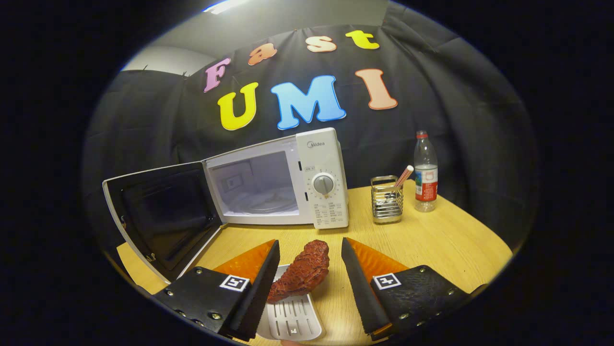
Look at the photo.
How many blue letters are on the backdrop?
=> One
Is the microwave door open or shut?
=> Open
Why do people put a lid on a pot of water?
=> A lid traps heat and steam, so the water boils faster.
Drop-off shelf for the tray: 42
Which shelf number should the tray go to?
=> Shelf 42
Now determine: the bottle located at 425,172 or the spot at 322,65, which is farther from the camera?
=> the spot at 322,65
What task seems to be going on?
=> The gripper seems to be handling a reddish-brown piece of food on a white tray, perhaps to put it in the microwave.
